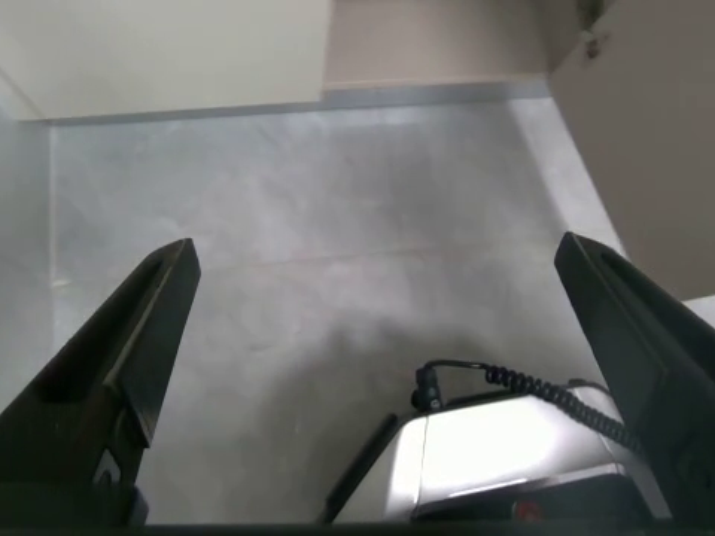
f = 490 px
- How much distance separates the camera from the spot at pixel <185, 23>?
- 0.540 m or so.
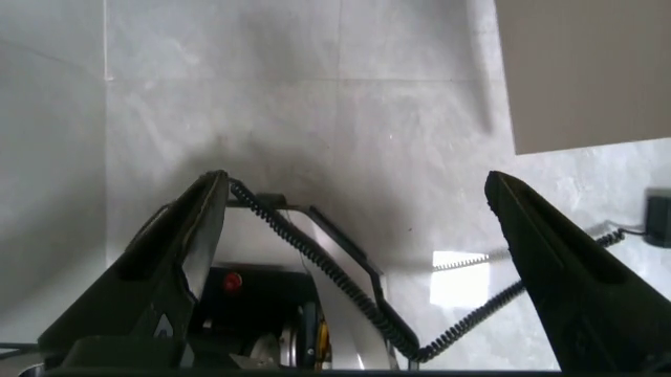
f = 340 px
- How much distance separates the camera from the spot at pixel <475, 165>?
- 0.701 m or so.
